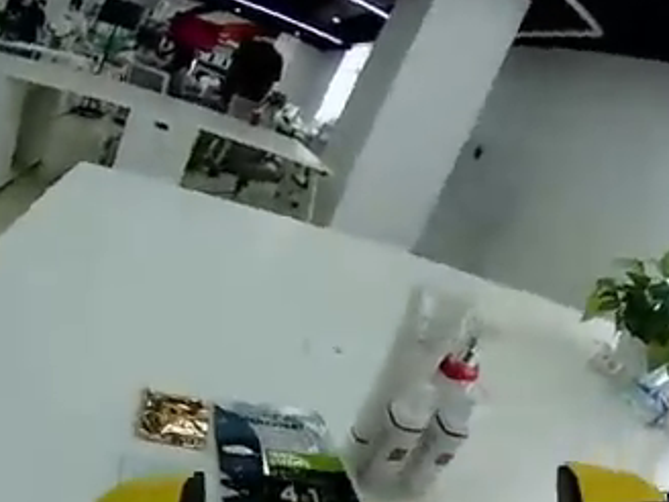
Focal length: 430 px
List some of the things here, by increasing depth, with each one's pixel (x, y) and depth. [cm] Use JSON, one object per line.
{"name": "gold foil packet", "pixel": [180, 421], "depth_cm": 33.2}
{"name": "white bottle", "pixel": [410, 360], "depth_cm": 34.2}
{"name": "white bottle", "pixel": [443, 435], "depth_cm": 35.1}

